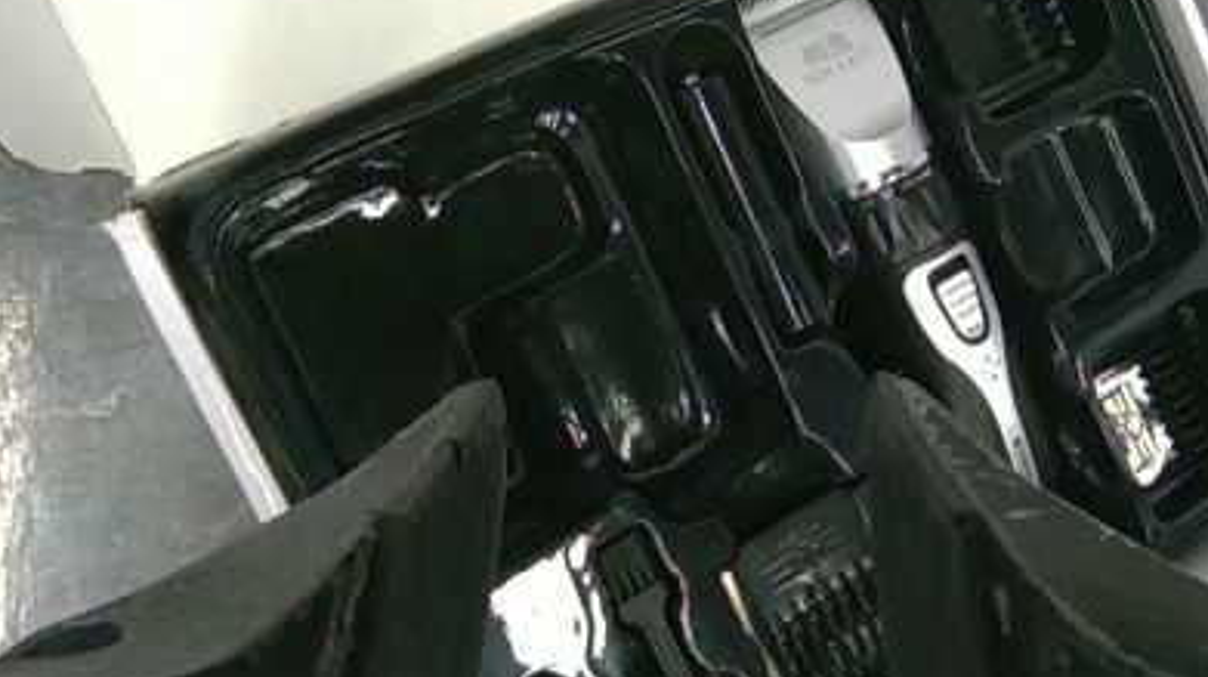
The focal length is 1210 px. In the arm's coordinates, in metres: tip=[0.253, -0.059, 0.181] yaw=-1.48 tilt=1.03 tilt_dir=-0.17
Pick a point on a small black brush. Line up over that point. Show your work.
Small black brush: at (628, 567)
Where the gripper would land: (428, 389)
Gap right in the image ≈ 0.037 m
Gap up in the image ≈ -0.039 m
Image right, in the arm's axes = (cos(yaw), sin(yaw)) = (cos(-1.48), sin(-1.48)) = (0.091, -0.996)
Image up, in the arm's axes = (-sin(yaw), cos(yaw)) = (0.996, 0.091)
Move = gap right · image right + gap up · image up = 0.037 · (0.091, -0.996) + (-0.039) · (0.996, 0.091) = (-0.035, -0.040) m
Target = tip + move = (0.253, -0.059) + (-0.035, -0.040) = (0.218, -0.099) m
Distance to move = √((-0.035)² + (-0.040)²) = 0.053 m
Lined up before the move (within 0.02 m)? 0.053 ≥ 0.02, so no
